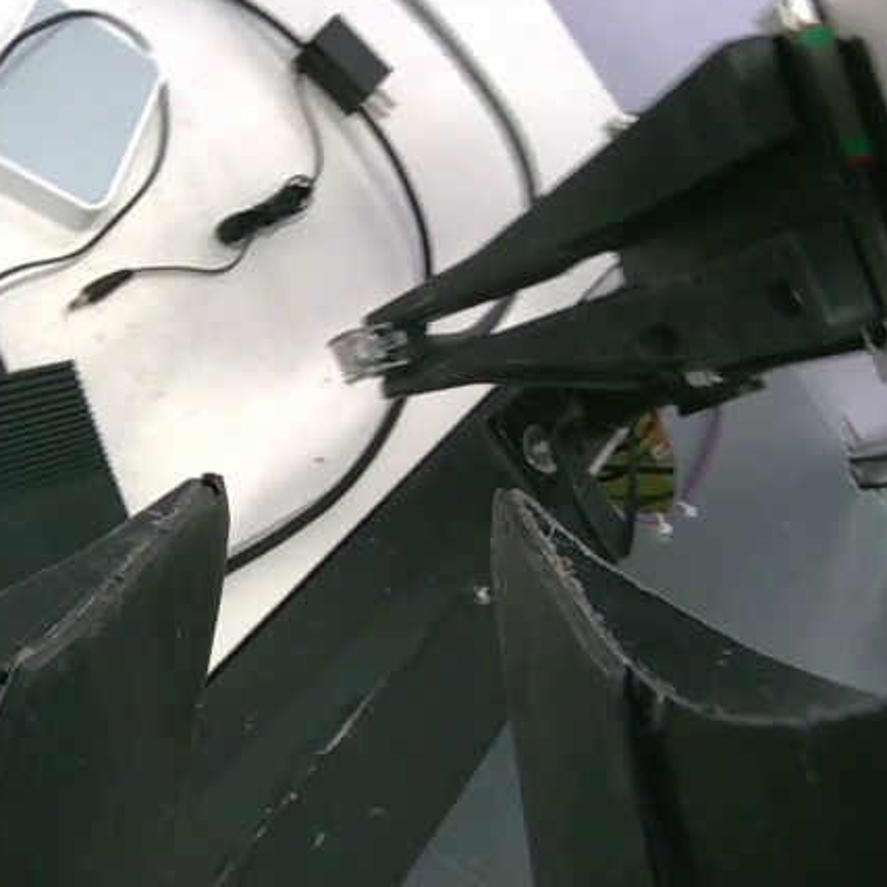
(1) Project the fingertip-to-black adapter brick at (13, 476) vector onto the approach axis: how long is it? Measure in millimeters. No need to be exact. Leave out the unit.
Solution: 112
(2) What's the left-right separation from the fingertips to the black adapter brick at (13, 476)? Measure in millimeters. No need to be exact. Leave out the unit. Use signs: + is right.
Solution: -139
